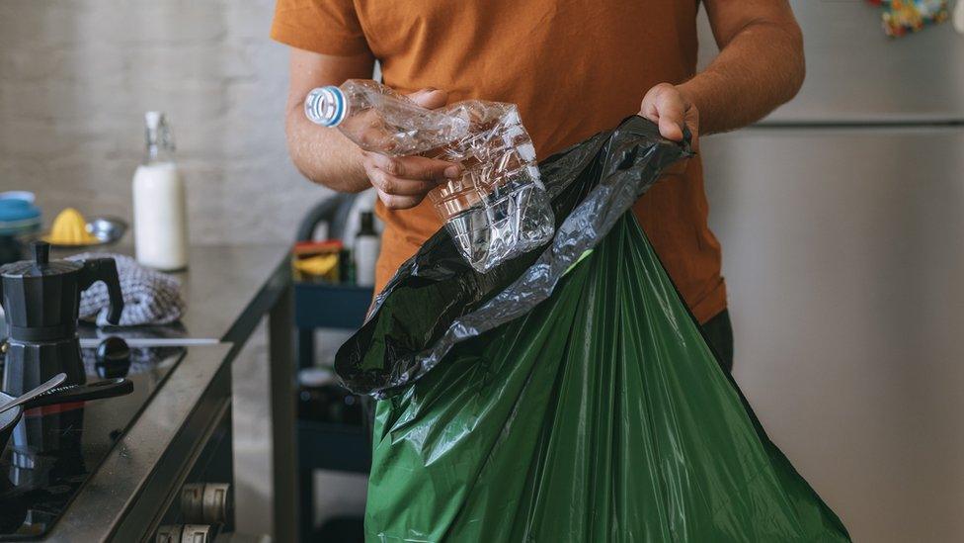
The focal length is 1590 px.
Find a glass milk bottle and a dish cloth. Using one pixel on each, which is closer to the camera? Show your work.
Glass milk bottle: at (159, 201), depth ≈ 261.3 cm
Dish cloth: at (135, 293), depth ≈ 227.5 cm
Comparison: 227.5 < 261.3
Answer: dish cloth
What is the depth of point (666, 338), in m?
1.710
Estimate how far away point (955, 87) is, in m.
2.675
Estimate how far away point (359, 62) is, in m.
2.106
